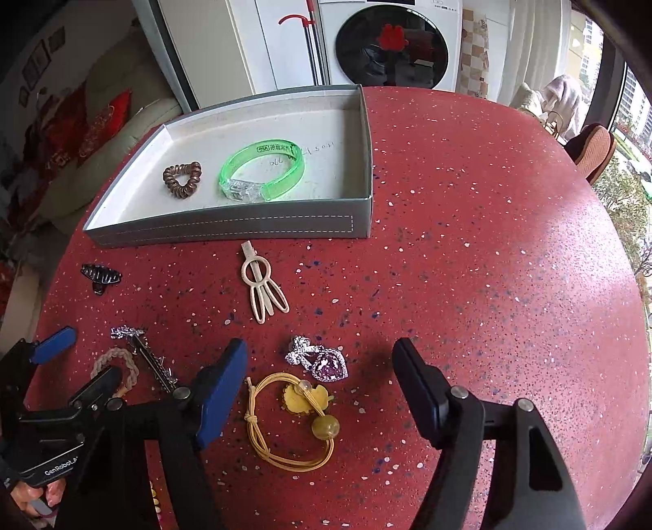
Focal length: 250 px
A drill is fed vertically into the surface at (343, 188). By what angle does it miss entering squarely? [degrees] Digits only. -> 0
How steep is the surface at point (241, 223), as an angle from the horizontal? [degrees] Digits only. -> 89
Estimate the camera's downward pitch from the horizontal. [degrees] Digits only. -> 58
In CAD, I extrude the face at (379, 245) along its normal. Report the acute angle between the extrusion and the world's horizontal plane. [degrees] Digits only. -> 90
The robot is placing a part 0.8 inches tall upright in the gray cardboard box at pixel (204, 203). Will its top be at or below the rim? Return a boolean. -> True
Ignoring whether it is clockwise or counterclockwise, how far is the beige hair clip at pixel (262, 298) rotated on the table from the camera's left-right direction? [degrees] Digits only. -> 63
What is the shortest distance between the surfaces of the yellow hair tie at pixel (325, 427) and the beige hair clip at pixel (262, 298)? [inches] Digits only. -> 1.5
